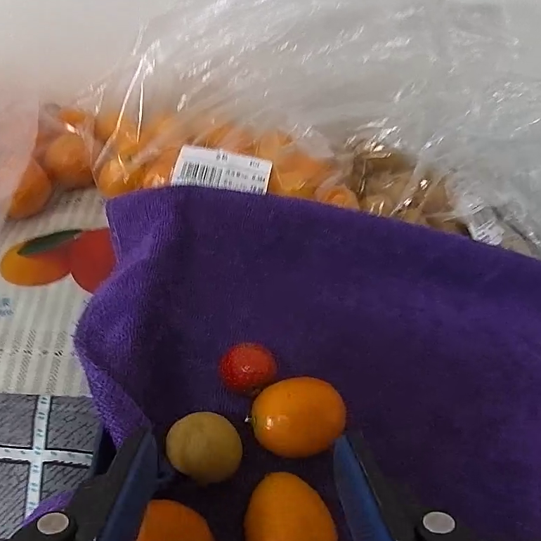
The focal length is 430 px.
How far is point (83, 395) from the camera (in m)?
0.177
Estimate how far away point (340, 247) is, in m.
0.221
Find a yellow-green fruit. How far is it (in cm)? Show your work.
Position in the image: (202, 447)
Endpoints: (170, 427), (239, 465)
Size in the image = sqrt((239 - 170)^2 + (465 - 427)^2) = 79 px
Real size: about 2.8 cm
Distance = focal length * real size / size in the image = 430 * 2.8 / 79 = 15.2 cm
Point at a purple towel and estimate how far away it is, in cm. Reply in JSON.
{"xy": [393, 326], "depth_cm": 21.8}
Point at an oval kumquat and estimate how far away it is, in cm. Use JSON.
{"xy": [291, 530], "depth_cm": 12.9}
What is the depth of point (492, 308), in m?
0.235
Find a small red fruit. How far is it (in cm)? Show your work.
Position in the image: (248, 367)
Endpoints: (222, 380), (272, 355)
Size in the image = sqrt((272 - 222)^2 + (380 - 355)^2) = 56 px
Real size: about 2.3 cm
Distance = focal length * real size / size in the image = 430 * 2.3 / 56 = 17.7 cm
